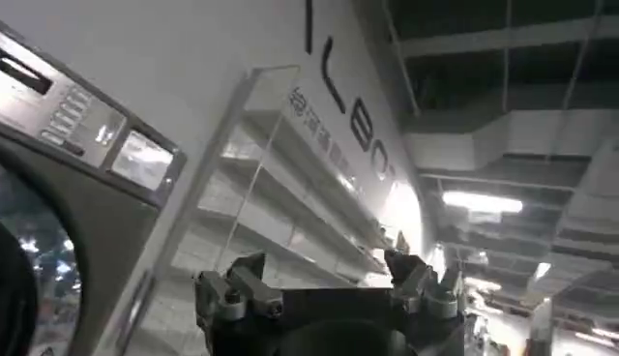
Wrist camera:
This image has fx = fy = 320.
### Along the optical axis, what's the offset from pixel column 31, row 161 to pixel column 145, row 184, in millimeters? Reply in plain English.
About 178 mm.

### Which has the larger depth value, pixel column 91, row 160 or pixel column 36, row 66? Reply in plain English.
Pixel column 91, row 160 sits farther back.

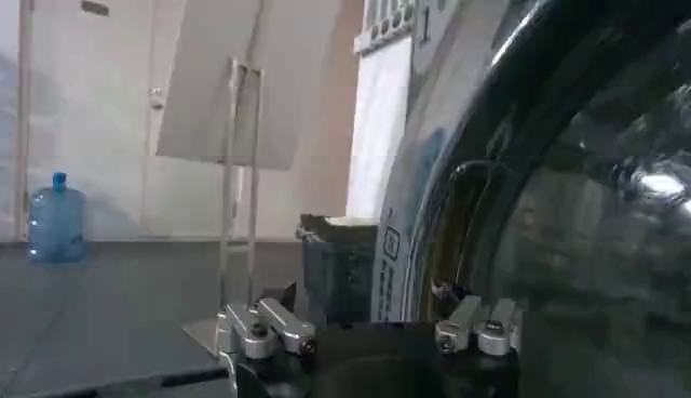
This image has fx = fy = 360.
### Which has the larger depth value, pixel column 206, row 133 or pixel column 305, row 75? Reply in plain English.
Pixel column 305, row 75 sits farther back.

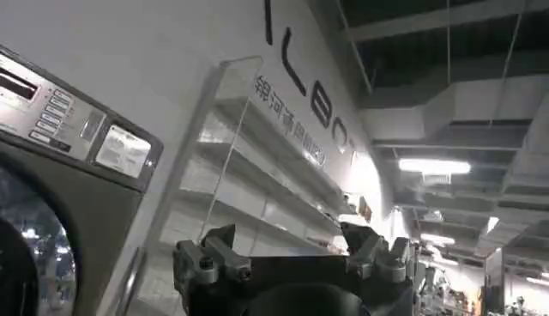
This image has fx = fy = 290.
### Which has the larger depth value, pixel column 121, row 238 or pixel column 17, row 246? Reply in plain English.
Pixel column 121, row 238 sits farther back.

